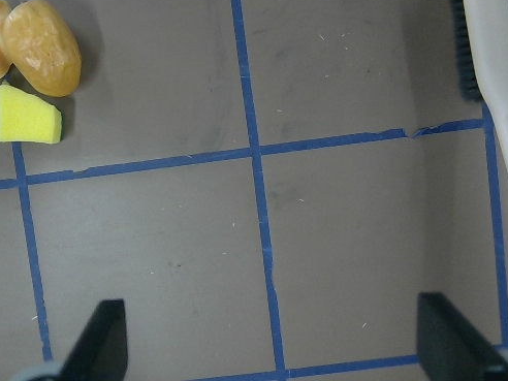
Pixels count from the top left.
| the brush separation from fingertips | 365 mm. |
